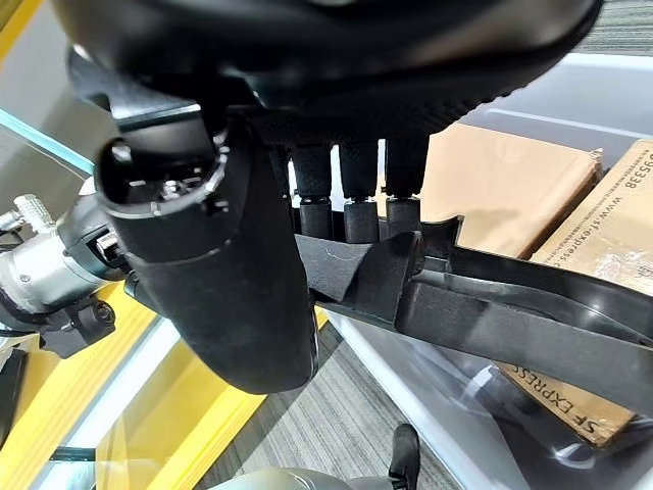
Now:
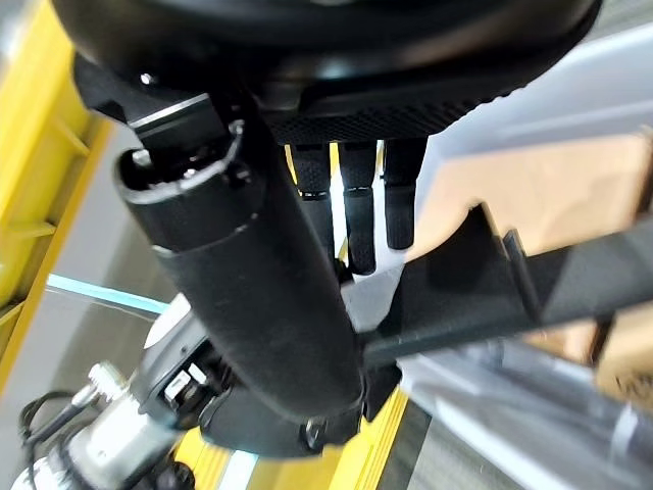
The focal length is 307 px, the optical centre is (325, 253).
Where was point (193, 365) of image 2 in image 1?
hidden
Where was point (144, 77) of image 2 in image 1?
moved
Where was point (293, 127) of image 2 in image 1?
on the gripper
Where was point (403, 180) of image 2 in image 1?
moved
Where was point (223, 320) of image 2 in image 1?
on the gripper
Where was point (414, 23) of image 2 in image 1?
on the gripper
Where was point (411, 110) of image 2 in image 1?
on the gripper
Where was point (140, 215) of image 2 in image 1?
on the gripper
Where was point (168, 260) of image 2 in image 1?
on the gripper
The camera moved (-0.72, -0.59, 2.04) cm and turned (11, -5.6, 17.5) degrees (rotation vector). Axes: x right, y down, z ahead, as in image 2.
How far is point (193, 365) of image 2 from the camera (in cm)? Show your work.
Same point in image 1: hidden, so can't triangulate
Depth ≈ 15.0 cm
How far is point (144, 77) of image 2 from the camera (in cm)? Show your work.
Same point in image 1: it moved, so can't triangulate
Depth ≈ 4.7 cm
